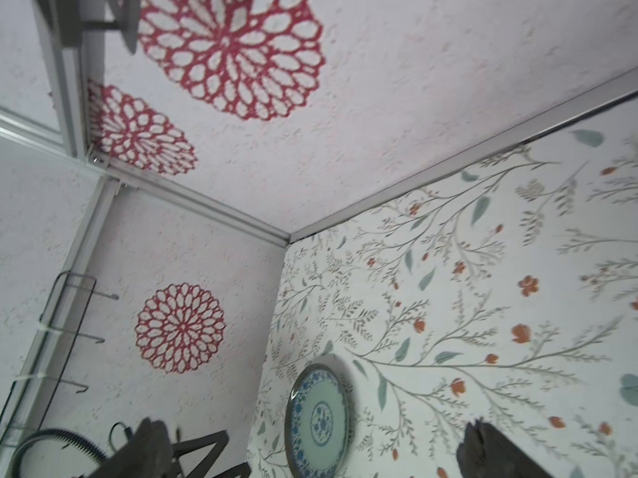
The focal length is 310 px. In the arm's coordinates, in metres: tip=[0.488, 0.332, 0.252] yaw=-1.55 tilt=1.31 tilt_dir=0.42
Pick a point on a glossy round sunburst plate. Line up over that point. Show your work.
Glossy round sunburst plate: at (317, 416)
Where the gripper would land: (603, 470)
Error right in the image ≈ -0.309 m
Error up in the image ≈ 0.081 m
Image right, in the arm's axes = (cos(yaw), sin(yaw)) = (cos(-1.55), sin(-1.55)) = (0.021, -1.000)
Image up, in the arm's axes = (-sin(yaw), cos(yaw)) = (1.000, 0.021)
Move = error right · image right + error up · image up = -0.309 · (0.021, -1.000) + 0.081 · (1.000, 0.021) = (0.075, 0.311) m
New position = tip + move = (0.488, 0.332) + (0.075, 0.311) = (0.563, 0.643) m
Distance to move = √(0.075² + 0.311²) = 0.320 m
Lined up before moving (within 0.02 m)? 0.320 ≥ 0.02, so no
